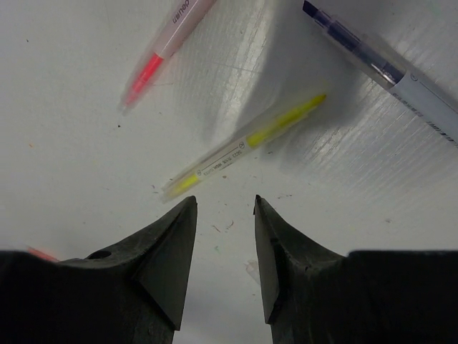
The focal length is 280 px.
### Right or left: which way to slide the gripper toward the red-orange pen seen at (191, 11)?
Left, judging by the image.

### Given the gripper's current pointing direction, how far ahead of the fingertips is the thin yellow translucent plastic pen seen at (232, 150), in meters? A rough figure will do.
Approx. 0.03 m.

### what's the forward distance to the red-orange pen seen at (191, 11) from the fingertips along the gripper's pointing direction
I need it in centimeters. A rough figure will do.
The red-orange pen seen at (191, 11): 4 cm.

